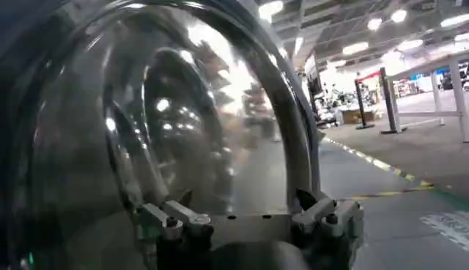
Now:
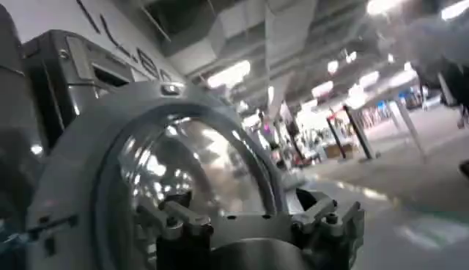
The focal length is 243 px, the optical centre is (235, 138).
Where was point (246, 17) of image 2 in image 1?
out of view
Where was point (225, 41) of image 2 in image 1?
out of view
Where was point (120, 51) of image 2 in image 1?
out of view
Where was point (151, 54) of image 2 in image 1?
out of view
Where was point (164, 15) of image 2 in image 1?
out of view
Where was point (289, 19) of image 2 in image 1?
out of view
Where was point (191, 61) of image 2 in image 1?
out of view
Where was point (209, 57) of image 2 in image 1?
out of view
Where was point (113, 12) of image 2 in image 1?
out of view
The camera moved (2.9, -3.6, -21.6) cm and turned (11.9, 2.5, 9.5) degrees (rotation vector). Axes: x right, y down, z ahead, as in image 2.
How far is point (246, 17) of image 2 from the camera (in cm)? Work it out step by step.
In image 1: out of view, so can't triangulate
Depth by eye ≈ 529.4 cm
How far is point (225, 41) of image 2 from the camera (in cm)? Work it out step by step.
In image 1: out of view, so can't triangulate
Depth by eye ≈ 602.0 cm
